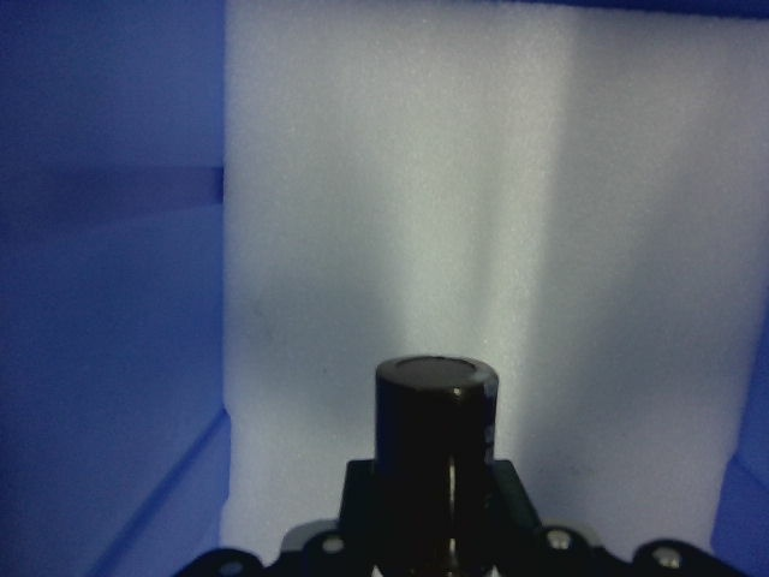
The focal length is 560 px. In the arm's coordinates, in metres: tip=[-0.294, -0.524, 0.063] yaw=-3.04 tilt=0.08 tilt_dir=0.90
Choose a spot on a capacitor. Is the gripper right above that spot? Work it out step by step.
Capacitor: pixel (435, 457)
Spot straight below the gripper: (427, 419)
Offset right in the picture ≈ 0.001 m
Offset up in the picture ≈ 0.029 m (measured parallel to the ground, though from here the point appears below the landing spot)
Picture right, in the arm's axes = (cos(yaw), sin(yaw)) = (cos(-3.04), sin(-3.04)) = (-0.995, -0.101)
Picture up, in the arm's axes = (-sin(yaw), cos(yaw)) = (0.101, -0.995)
Move = offset right * picture right + offset up * picture up = 0.001 * (-0.995, -0.101) + 0.029 * (0.101, -0.995) = (0.002, -0.029) m
Target = tip + move = (-0.294, -0.524) + (0.002, -0.029) = (-0.292, -0.553) m
Length of the move = sqrt(0.002^2 + (-0.029)^2) = 0.029 m
Lined up (within 0.02 m)? 0.029 >= 0.02, so no
